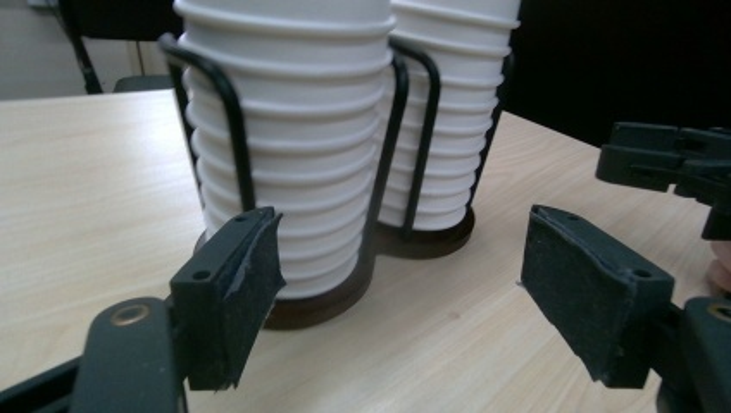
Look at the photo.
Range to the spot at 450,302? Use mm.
approx. 225 millimeters
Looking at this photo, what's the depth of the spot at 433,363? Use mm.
approx. 188 millimeters
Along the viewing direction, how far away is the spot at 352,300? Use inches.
approx. 8.3 inches
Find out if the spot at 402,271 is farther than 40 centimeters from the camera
no
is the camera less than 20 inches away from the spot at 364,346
yes
